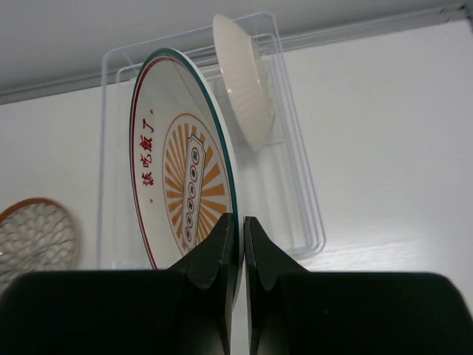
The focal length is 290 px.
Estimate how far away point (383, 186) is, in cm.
46.9
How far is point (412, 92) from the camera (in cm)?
51.7
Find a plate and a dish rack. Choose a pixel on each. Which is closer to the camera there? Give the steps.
Plate: pixel (242, 66), depth ≈ 35.4 cm
Dish rack: pixel (276, 192), depth ≈ 49.7 cm
Comparison: 35.4 < 49.7
Answer: plate
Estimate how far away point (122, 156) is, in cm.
57.5
